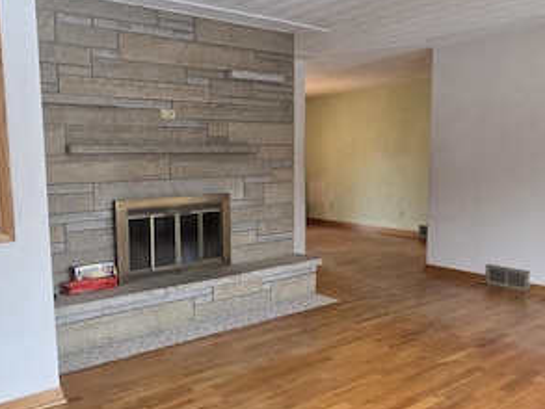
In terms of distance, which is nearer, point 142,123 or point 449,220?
point 142,123

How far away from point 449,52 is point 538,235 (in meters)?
1.86

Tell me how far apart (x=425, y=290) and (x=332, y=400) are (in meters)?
2.37

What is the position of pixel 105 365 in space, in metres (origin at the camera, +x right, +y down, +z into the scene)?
(-0.97, 0.92, 2.82)

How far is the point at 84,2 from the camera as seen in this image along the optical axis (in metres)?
3.25

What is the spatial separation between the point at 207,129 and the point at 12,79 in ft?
6.31

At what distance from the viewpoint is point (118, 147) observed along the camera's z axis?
11.2ft

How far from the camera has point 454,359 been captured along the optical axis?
9.92 ft

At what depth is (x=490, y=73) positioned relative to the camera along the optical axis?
4.74 metres

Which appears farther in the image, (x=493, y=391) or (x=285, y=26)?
(x=285, y=26)

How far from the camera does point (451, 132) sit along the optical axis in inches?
200

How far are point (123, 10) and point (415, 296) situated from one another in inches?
126

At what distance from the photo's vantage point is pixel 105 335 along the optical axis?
3.09 meters

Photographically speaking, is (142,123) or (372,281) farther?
(372,281)

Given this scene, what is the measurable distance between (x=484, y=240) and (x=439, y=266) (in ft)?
1.74

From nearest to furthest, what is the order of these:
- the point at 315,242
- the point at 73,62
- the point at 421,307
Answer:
the point at 73,62, the point at 421,307, the point at 315,242

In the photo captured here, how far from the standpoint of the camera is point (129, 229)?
11.5ft

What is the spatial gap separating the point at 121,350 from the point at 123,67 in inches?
74.3

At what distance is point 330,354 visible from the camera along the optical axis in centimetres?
306

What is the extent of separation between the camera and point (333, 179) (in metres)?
8.81

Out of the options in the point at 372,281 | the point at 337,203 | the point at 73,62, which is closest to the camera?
the point at 73,62

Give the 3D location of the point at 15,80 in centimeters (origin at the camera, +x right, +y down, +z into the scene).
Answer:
(-113, -54, 217)

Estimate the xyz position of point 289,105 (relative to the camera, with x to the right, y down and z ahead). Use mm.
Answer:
(131, -877, 4558)
